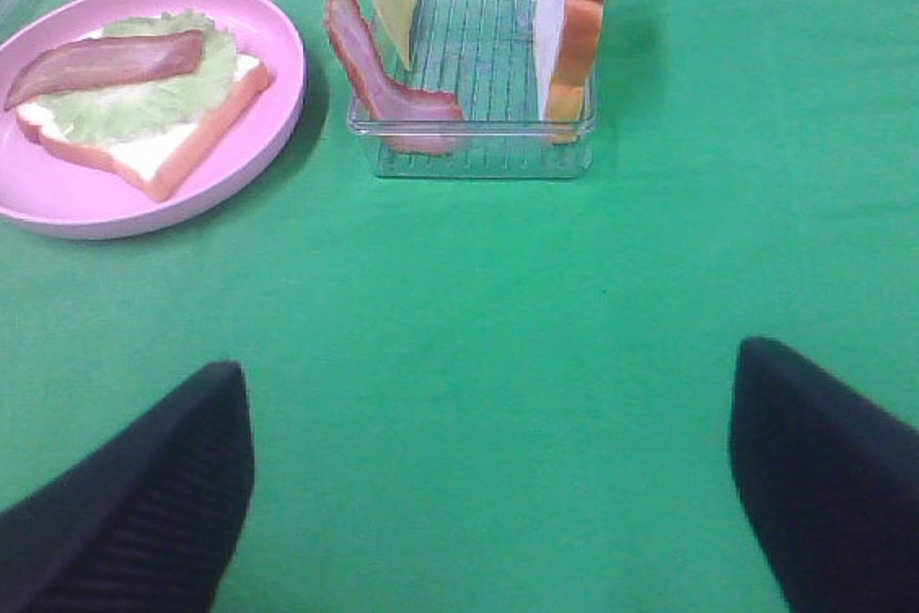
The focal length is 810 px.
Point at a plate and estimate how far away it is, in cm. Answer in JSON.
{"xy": [49, 196], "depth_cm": 46.4}
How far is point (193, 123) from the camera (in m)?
0.473
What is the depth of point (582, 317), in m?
0.400
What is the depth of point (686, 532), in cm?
33.3
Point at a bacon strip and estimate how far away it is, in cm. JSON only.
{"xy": [93, 62], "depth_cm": 50.4}
